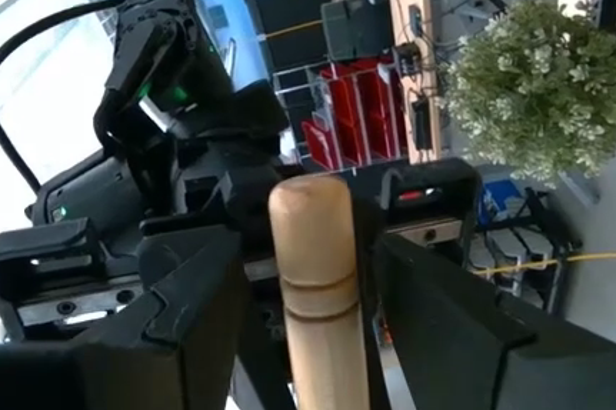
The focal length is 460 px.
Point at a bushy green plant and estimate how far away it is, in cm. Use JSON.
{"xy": [539, 99], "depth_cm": 42.1}
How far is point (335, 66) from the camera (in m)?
4.89
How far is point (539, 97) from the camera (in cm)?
42.0
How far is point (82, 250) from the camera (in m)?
0.17
